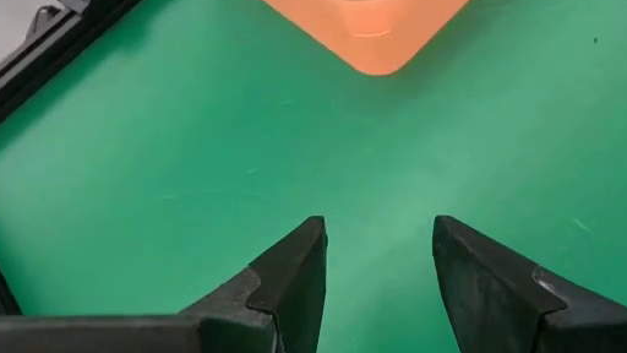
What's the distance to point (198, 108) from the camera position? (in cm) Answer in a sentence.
The distance between the lens and point (198, 108) is 25.0 centimetres.
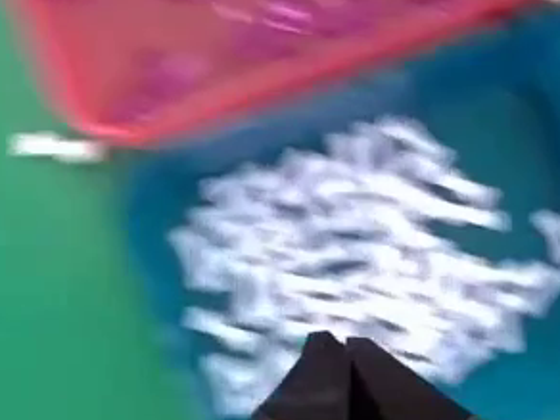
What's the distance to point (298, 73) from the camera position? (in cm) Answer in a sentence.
The distance between the lens and point (298, 73) is 20.5 centimetres.
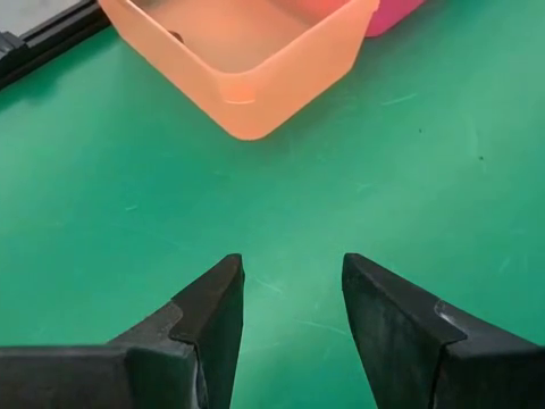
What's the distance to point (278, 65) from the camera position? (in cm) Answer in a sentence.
The distance between the lens and point (278, 65) is 19.7 centimetres.
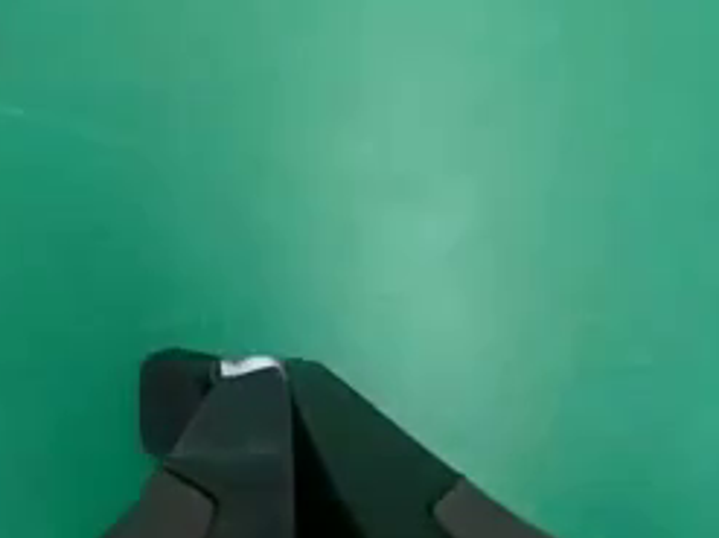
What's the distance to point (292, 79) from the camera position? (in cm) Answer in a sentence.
The distance between the lens and point (292, 79) is 13.2 centimetres.
